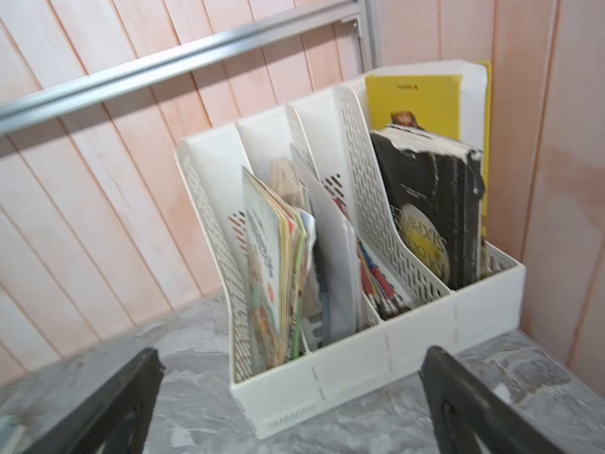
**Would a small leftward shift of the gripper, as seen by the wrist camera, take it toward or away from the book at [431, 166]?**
away from

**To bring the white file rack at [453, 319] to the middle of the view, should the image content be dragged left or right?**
left

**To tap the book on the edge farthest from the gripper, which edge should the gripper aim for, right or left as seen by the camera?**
right

